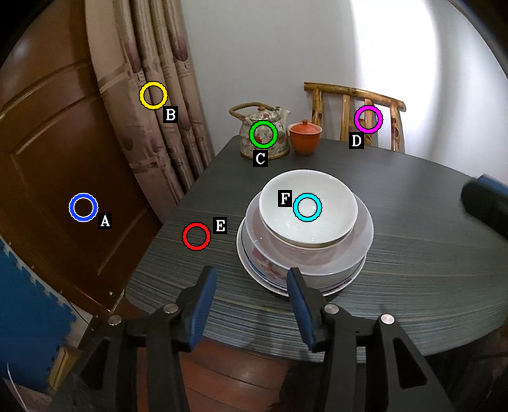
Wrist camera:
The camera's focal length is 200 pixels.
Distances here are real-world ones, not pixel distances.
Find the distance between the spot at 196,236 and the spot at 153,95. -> 61.7 cm
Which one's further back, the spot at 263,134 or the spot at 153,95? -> the spot at 153,95
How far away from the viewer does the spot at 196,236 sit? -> 32.0 cm
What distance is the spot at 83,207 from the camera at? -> 55.2 cm
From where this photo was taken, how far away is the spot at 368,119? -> 55.6 cm
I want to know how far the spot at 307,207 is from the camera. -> 22.1 cm
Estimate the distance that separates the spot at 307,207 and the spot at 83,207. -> 79.1 cm
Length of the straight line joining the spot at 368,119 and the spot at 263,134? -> 45.7 cm
